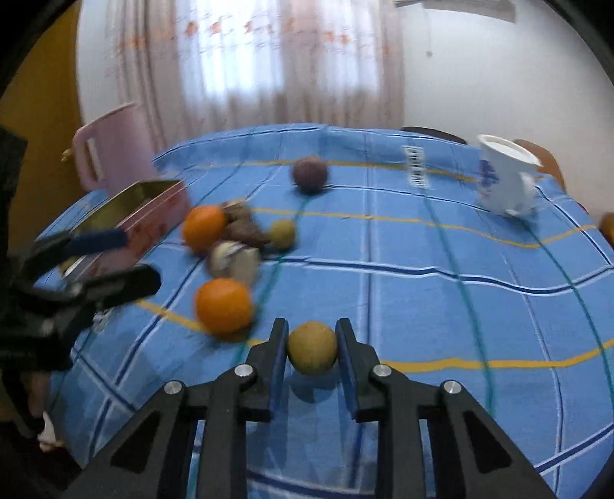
<question>Estimate depth: the spot at x=279, y=286.</question>
<answer>17.6cm</answer>
<question>Report the depth value at the small yellow-brown round fruit @ x=313, y=347.</question>
<answer>10.0cm</answer>
<question>Give the depth of the spot at x=220, y=237 relative to the camera.</question>
<answer>20.8cm</answer>
<question>Estimate how far from the lens the spot at x=379, y=108 is.</question>
<answer>172.0cm</answer>
<question>If you measured from the camera, would the spot at x=295, y=151 or the spot at x=147, y=269 be closer?</question>
<answer>The spot at x=147, y=269</answer>
<question>Camera distance of the spot at x=327, y=286?</question>
<answer>17.2cm</answer>
<question>I need to know if the spot at x=369, y=278 is closer than 10cm to the camera. (Y/N)</question>
<answer>N</answer>
<question>Distance between the spot at x=147, y=269 and the small yellow-brown round fruit @ x=313, y=347 please</question>
<answer>9.1cm</answer>
